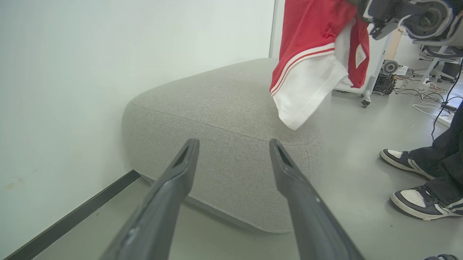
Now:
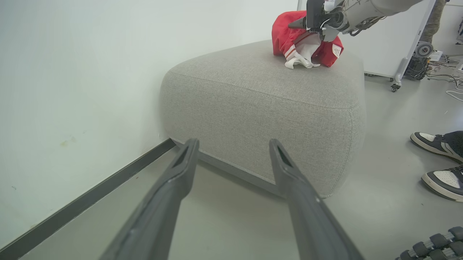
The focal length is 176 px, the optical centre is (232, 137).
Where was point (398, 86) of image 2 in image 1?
[368, 102]
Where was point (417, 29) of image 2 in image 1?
[382, 50]
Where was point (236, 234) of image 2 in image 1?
out of view
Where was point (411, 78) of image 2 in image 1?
[380, 93]
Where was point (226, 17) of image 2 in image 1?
[196, 43]
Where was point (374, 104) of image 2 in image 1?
[346, 120]
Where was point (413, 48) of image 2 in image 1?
[379, 66]
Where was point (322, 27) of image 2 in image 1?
moved
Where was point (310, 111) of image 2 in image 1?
[267, 148]
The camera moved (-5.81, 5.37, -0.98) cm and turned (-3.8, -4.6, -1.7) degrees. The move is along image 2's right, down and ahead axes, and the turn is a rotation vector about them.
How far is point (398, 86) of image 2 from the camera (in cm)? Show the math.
Same point in image 1: (368, 102)
Lens distortion: too large to triangulate
Depth ≈ 135.0 cm
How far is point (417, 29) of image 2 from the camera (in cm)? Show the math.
Same point in image 1: (382, 50)
Lens distortion: too large to triangulate
Depth ≈ 123.7 cm
